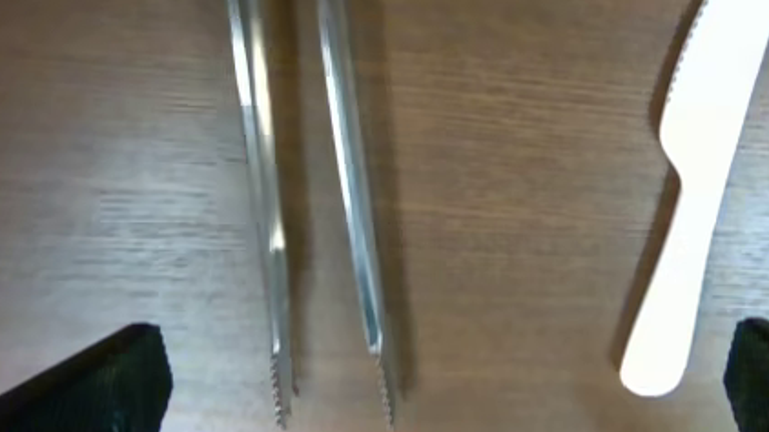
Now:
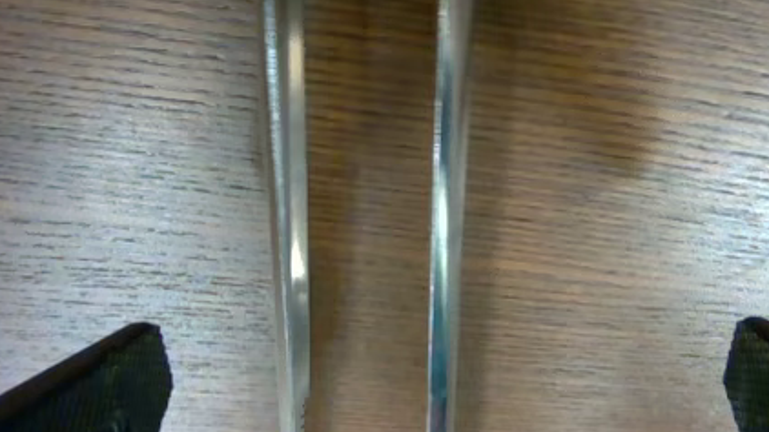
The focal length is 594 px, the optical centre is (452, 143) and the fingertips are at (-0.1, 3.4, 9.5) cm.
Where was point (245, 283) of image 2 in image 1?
[240, 229]
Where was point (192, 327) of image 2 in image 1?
[208, 265]
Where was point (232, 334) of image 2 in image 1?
[235, 269]
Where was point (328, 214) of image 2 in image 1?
[290, 175]
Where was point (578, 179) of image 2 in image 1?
[440, 141]
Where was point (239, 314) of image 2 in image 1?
[239, 253]
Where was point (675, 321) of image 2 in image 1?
[530, 244]
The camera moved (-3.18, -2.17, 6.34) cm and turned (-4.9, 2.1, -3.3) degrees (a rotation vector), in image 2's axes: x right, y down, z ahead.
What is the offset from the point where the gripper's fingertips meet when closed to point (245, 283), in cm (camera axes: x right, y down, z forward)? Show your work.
Same point in image 1: (240, 229)
Lens distortion: small
Without the rotation = (240, 229) rotated by (4.9, -2.1, 3.3) degrees = (214, 166)
Shift in y = 166 - 283 = -117 px
Pixels from centre = 166 - 143 = 23 px
Depth = (focal length * move down - pixels from centre * move ahead) / shift = (594 * (-2.17) - 23 * 6.34) / (-117) = (-1288.98 - 145.82) / (-117) = -1434.8 / (-117) = 12.3 cm
Right of the camera = (x - centre x) * depth / focal length = (245 - 452) * 12.3 / 594 = -4.3 cm
Down from the camera = (y - centre y) * depth / focal length = (283 - 143) * 12.3 / 594 = 2.9 cm
From the fingertips = (right, down, depth) - fingertips = (-4.3, 2.9, 12.3) - (-0.1, 3.4, 9.5) = (-4.2, -0.5, 2.8) cm
Between the fingers? no
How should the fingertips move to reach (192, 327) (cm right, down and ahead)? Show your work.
Same point in image 1: (208, 265)
Lens distortion: small
Without the rotation = (208, 265) rotated by (4.9, -2.1, 3.3) degrees = (180, 200)
Shift in y = 200 - 327 = -127 px
Pixels from centre = 200 - 143 = 57 px
Depth = (focal length * move down - pixels from centre * move ahead) / shift = (594 * (-2.17) - 57 * 6.34) / (-127) = (-1288.98 - 361.38) / (-127) = -1650.36 / (-127) = 13.0 cm
Right of the camera = (x - centre x) * depth / focal length = (192 - 452) * 13.0 / 594 = -5.7 cm
Down from the camera = (y - centre y) * depth / focal length = (327 - 143) * 13.0 / 594 = 4.0 cm
From the fingertips = (right, down, depth) - fingertips = (-5.7, 4.0, 13.0) - (-0.1, 3.4, 9.5) = (-5.6, 0.6, 3.5) cm
Between the fingers? no
